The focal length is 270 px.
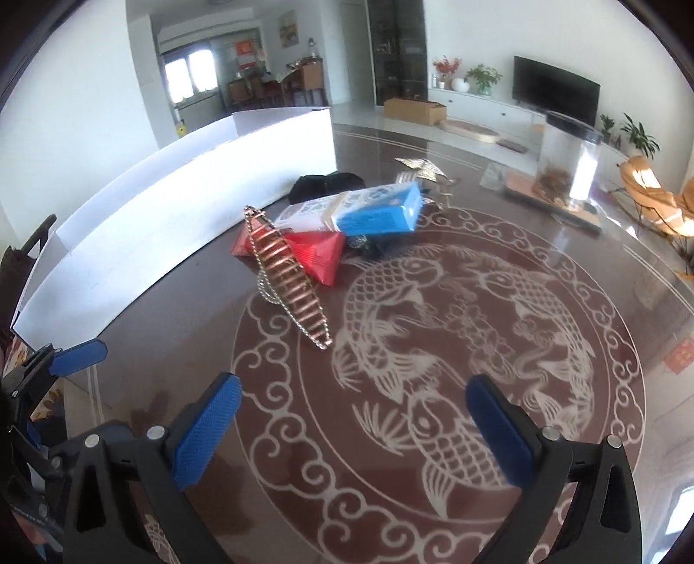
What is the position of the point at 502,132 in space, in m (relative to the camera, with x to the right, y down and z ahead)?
(1.459, -1.596, 1.914)

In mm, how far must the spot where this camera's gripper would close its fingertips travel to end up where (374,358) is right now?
45

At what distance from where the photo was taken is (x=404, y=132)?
2111 mm

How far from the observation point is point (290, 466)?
12.9 cm

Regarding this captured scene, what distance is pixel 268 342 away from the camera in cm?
18.6

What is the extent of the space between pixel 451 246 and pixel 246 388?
8.30 inches

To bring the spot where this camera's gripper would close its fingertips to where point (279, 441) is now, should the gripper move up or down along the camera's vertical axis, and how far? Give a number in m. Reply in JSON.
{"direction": "down", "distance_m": 0.049}

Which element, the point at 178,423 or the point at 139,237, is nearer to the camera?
the point at 178,423

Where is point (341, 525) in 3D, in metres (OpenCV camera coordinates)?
(-0.006, 0.122, 0.105)

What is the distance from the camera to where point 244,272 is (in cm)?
23.9

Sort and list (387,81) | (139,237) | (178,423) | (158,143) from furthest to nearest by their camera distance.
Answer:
(387,81)
(158,143)
(139,237)
(178,423)

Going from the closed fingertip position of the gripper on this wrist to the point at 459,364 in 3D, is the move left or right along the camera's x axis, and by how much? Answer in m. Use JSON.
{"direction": "right", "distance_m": 0.069}

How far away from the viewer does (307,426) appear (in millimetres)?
145

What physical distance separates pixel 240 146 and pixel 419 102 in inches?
109.73

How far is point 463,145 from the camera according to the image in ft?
6.084

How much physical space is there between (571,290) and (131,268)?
0.443m

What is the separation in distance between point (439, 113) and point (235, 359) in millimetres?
2945

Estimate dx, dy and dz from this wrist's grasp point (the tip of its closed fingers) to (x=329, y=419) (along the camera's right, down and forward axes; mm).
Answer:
(-14, 36, 18)

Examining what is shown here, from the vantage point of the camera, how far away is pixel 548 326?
16.8 cm

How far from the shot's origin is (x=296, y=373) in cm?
16.9

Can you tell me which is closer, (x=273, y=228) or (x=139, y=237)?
(x=273, y=228)

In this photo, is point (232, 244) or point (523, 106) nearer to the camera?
point (232, 244)

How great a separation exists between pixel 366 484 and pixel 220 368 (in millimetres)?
128

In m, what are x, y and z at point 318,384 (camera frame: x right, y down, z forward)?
(-0.021, 0.055, 0.163)

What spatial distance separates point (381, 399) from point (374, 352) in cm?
3.4

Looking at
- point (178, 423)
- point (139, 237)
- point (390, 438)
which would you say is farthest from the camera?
point (139, 237)

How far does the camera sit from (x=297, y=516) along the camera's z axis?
0.109 m
